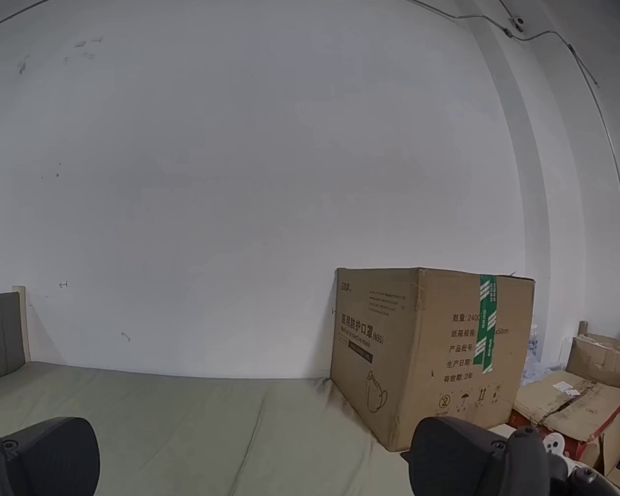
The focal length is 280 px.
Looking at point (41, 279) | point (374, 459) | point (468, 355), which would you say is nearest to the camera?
point (374, 459)

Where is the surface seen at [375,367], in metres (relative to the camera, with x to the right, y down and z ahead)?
(0.212, 0.356, 0.794)

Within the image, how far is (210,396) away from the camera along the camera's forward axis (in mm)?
848

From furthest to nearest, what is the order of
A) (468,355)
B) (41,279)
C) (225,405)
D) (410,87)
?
(410,87), (41,279), (225,405), (468,355)

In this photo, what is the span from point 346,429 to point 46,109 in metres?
2.039

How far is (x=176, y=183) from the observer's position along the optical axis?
108.8 cm

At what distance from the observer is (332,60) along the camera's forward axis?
1.335 meters

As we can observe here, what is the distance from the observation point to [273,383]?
1.044m

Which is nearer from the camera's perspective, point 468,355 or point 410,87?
point 468,355

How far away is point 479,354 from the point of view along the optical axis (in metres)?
0.679

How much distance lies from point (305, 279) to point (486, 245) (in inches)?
43.18

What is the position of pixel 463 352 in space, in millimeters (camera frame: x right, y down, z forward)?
(434, 262, 666)

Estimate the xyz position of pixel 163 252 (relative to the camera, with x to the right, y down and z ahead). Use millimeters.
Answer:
(-606, 7, 1049)

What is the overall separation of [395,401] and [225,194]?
3.259ft

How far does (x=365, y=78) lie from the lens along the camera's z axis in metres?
1.366

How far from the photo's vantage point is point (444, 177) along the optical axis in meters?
1.411

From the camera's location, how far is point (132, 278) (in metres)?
1.002

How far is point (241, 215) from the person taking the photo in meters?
1.148

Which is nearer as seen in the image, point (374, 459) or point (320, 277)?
point (374, 459)

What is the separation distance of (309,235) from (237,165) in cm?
43.8

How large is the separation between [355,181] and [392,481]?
115.4 centimetres

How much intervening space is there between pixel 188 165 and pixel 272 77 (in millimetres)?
627

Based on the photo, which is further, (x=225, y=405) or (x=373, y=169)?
(x=373, y=169)
